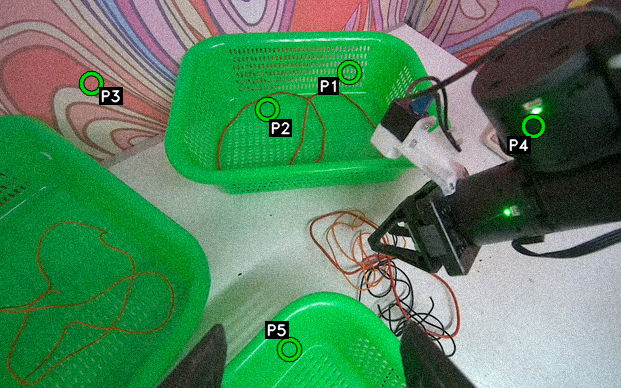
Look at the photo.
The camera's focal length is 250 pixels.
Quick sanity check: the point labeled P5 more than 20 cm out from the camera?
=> Yes.
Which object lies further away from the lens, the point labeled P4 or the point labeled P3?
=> Looks like the point labeled P3.
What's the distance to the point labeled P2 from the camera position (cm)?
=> Looks like 46.5 cm.
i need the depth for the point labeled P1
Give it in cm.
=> It's about 46.7 cm away.
